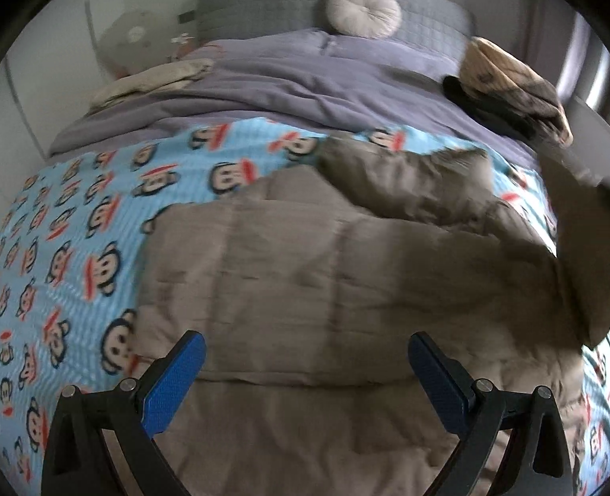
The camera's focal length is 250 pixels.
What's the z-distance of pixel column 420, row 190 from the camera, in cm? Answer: 24.3 cm.
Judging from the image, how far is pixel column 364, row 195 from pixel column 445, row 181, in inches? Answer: 4.0 in.
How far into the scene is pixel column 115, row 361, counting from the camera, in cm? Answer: 18.0 cm.
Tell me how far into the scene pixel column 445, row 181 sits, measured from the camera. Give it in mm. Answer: 244 mm.
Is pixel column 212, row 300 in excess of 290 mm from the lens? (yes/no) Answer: No.
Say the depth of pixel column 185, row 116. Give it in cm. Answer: 45.5 cm.
